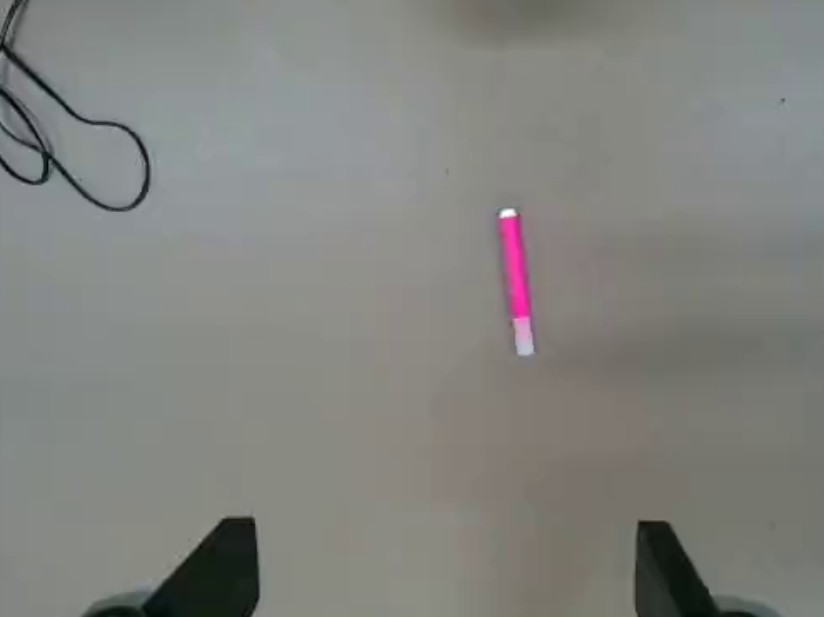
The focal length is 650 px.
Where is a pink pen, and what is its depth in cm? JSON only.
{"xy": [516, 280], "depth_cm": 58.3}
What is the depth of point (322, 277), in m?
0.59
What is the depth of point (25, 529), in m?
0.64
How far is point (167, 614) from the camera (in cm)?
10.7
